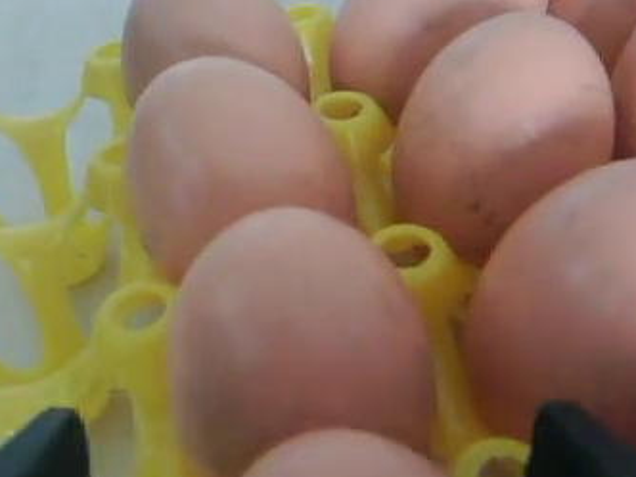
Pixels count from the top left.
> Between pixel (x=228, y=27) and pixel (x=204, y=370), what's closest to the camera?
Pixel (x=204, y=370).
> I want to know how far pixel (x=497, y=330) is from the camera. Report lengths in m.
Around 0.142 m.
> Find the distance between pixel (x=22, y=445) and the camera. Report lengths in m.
Around 0.104 m.
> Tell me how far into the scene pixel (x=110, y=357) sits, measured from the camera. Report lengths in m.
Around 0.154 m.
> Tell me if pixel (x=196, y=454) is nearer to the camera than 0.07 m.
No.
